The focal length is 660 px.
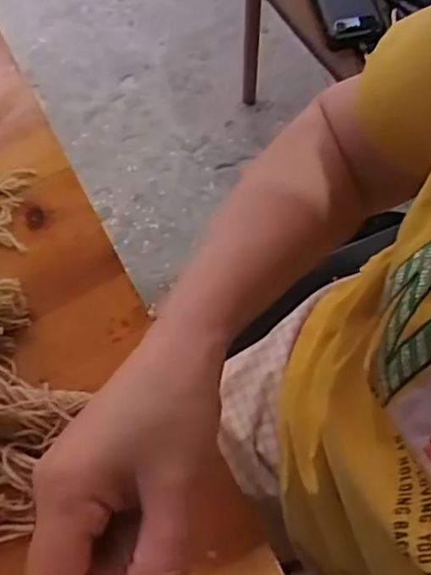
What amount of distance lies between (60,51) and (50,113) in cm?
20.4

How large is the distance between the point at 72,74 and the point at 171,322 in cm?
111.6

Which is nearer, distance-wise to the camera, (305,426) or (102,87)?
(305,426)

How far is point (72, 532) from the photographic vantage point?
0.783 feet

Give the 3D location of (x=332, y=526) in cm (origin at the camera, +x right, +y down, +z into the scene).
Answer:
(7.6, 15.6, 44.1)

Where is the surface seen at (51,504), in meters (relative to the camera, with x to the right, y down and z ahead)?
(-0.059, 0.078, 0.239)

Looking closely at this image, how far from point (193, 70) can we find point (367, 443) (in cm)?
103.5

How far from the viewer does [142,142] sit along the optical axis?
1.237 m

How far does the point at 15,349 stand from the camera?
1.305 ft

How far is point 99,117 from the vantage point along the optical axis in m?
1.234

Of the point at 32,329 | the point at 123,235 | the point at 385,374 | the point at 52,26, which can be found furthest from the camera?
the point at 52,26

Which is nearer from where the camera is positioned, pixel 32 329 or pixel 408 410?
pixel 408 410

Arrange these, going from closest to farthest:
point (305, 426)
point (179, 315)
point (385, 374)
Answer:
1. point (179, 315)
2. point (385, 374)
3. point (305, 426)

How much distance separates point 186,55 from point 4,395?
3.450 ft

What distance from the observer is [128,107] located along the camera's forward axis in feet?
4.094

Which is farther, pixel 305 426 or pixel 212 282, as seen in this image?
pixel 305 426

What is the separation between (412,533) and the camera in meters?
0.334

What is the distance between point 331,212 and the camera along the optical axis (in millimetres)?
385

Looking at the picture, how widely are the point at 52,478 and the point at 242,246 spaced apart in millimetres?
147

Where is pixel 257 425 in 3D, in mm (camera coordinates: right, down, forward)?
(34, 112, 544)

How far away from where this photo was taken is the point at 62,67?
51.84 inches

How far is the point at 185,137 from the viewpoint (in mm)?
1236

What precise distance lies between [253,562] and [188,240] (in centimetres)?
84.5
